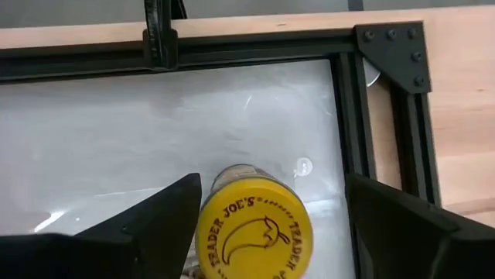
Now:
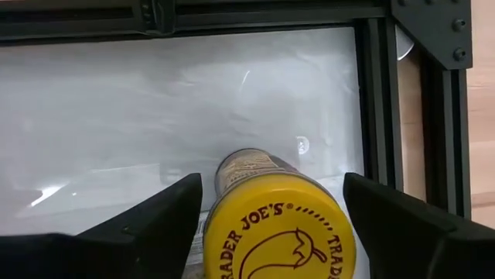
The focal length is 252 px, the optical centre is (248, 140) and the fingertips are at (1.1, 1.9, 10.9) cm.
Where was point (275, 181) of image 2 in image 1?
[249, 181]
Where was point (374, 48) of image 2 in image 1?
[346, 76]
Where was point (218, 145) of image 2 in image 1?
[213, 162]
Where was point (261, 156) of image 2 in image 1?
[248, 168]
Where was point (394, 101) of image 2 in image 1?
[366, 120]
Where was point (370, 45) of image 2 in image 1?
[343, 74]
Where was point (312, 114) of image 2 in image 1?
[297, 133]
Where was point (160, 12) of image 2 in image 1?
[165, 53]
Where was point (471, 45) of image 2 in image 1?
[428, 73]
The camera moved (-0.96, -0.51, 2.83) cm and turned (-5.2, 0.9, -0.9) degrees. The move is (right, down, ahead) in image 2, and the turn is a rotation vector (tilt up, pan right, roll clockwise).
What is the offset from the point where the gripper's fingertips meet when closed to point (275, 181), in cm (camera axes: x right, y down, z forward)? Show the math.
In image 1: (249, 181)
Lens distortion: small
With the camera's turn undone = (249, 181) rotated by (5.2, -0.9, 0.9) degrees = (245, 158)
Disparity in x = 245 - 275 = -30 px
Pixels from centre = 245 - 248 = -3 px
Depth = (focal length * move right - pixels from centre * move ahead) / disparity = (252 * (-0.96) - (-3) * 2.83) / (-30) = (-241.92 - (-8.49)) / (-30) = -233.43 / (-30) = 7.8 cm
Right of the camera = (x - centre x) * depth / focal length = (275 - 248) * 7.8 / 252 = 0.8 cm
Down from the camera = (y - centre y) * depth / focal length = (181 - 140) * 7.8 / 252 = 1.3 cm
From the fingertips = (right, down, depth) - fingertips = (0.8, 1.3, 7.8) - (1.1, 1.9, 10.9) = (-0.3, -0.6, -3.1) cm
Between the fingers? maybe
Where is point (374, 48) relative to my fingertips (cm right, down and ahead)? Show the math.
In image 1: (346, 76)
Lens distortion: small
With the camera's turn undone = (346, 76) rotated by (5.2, -0.9, 0.9) degrees = (345, 53)
Disparity in x = 345 - 374 = -29 px
Pixels from centre = 345 - 248 = 97 px
Depth = (focal length * move right - pixels from centre * move ahead) / disparity = (252 * (-0.96) - 97 * 2.83) / (-29) = (-241.92 - 274.51) / (-29) = -516.43 / (-29) = 17.8 cm
Right of the camera = (x - centre x) * depth / focal length = (374 - 248) * 17.8 / 252 = 8.9 cm
Down from the camera = (y - centre y) * depth / focal length = (48 - 140) * 17.8 / 252 = -6.5 cm
From the fingertips = (right, down, depth) - fingertips = (8.9, -6.5, 17.8) - (1.1, 1.9, 10.9) = (7.8, -8.4, 6.9) cm
Between the fingers? no
